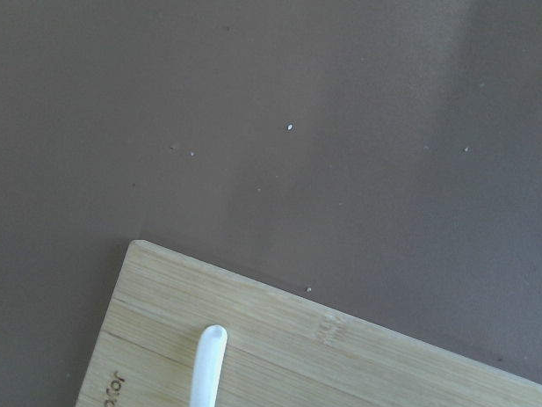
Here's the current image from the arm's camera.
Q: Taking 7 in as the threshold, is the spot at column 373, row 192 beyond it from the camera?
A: yes
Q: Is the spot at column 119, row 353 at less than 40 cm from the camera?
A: yes
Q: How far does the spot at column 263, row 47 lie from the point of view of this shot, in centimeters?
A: around 28.8 cm
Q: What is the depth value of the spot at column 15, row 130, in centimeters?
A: around 32.0 cm
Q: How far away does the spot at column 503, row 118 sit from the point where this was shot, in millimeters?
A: around 256 mm
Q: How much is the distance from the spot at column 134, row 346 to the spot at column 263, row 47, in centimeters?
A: around 22.3 cm
